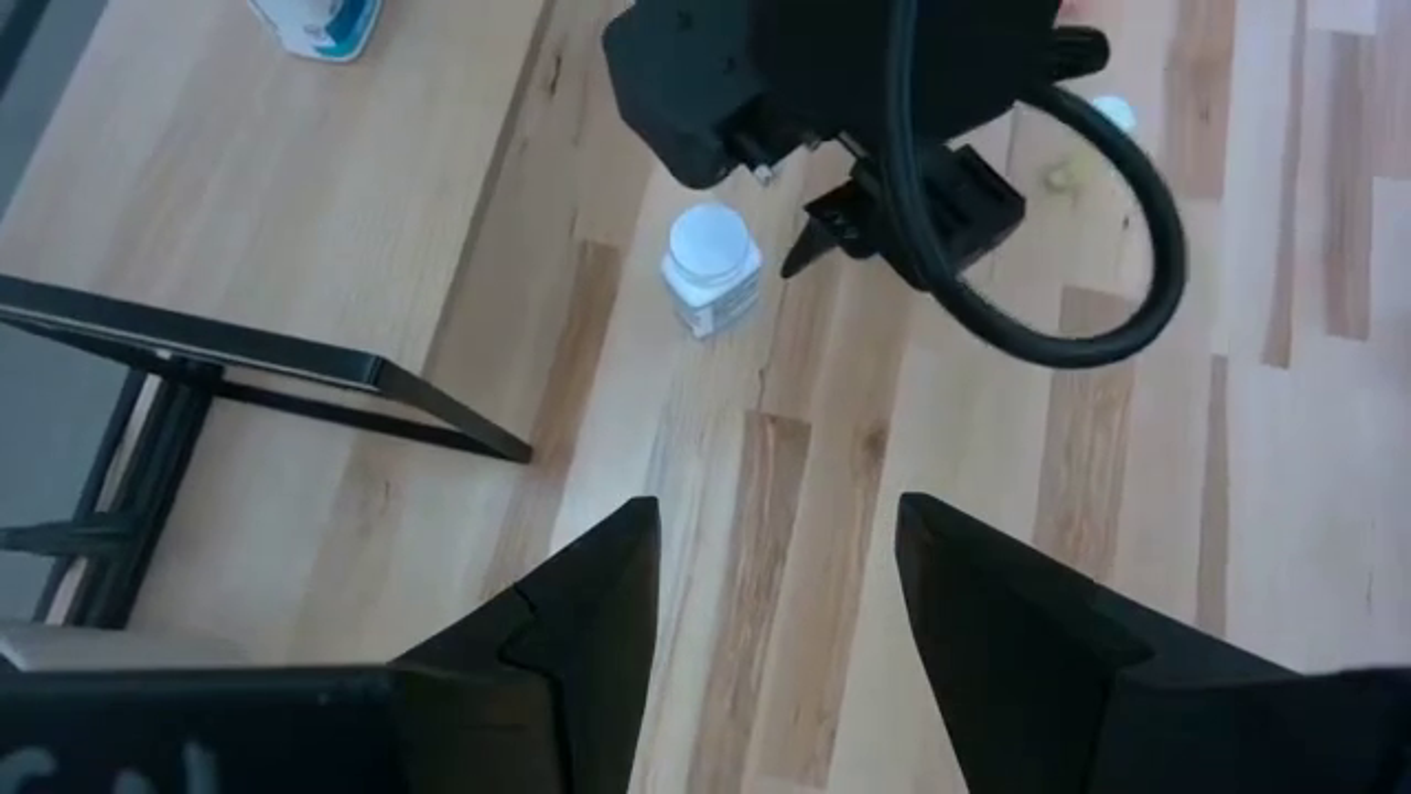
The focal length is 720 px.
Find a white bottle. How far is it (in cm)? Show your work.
Pixel: (713, 256)
Edge pixels: (669, 287), (754, 245)
Size in pixels = √((754 - 669)² + (287 - 245)²) = 95 px
Physical size ≈ 4.9 cm
Depth = focal length × physical size / size in pixels = 720 × 4.9 / 95 = 37.1 cm
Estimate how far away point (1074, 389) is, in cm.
41.7
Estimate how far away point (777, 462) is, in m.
0.414
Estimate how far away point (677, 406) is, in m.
0.423
